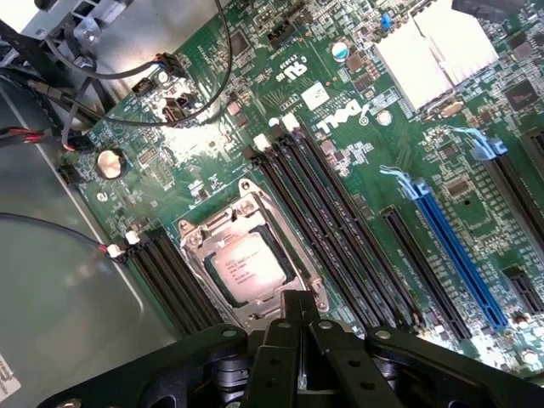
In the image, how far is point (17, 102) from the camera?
24.8 centimetres

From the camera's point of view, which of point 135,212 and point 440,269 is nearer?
point 440,269

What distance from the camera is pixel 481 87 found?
174 millimetres

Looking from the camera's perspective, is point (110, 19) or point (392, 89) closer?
point (392, 89)

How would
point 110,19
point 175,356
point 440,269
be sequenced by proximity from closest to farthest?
point 175,356 < point 440,269 < point 110,19

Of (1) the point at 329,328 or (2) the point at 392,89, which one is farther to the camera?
(2) the point at 392,89

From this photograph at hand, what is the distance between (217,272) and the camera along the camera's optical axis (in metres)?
0.233

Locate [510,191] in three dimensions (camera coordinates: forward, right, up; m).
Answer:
(0.172, 0.124, 0.008)

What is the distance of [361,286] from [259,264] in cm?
6.6

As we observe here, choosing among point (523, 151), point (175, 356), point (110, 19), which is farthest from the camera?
point (110, 19)

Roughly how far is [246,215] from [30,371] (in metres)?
0.144

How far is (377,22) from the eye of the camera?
0.180 metres

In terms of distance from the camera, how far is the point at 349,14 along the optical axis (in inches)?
7.18

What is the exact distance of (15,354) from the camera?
171 millimetres

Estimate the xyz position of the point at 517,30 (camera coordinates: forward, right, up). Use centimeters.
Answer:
(16.5, 12.3, 8.9)

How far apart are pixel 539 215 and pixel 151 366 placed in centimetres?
19.2

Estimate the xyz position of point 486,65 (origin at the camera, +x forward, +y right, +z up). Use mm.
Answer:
(163, 106, 71)

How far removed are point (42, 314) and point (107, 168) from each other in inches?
4.05

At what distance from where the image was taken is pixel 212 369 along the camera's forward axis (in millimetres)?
99

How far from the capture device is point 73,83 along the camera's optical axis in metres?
0.257

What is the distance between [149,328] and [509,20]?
29.2 centimetres

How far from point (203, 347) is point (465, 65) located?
0.576 feet

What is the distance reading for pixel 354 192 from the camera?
0.664 feet
